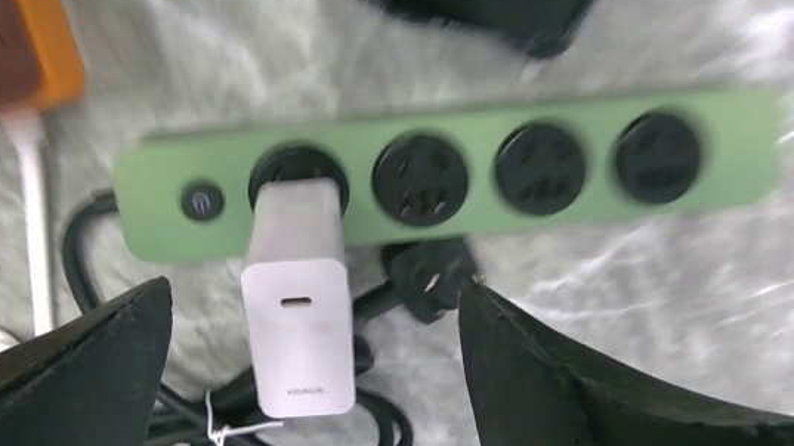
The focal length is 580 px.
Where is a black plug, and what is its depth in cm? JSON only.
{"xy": [428, 273], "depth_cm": 22.3}
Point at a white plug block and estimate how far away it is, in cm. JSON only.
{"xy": [296, 288], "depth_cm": 15.9}
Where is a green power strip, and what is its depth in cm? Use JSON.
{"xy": [737, 123], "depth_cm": 21.5}
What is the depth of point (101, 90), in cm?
22.6
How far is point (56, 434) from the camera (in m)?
0.09
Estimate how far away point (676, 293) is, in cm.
26.5
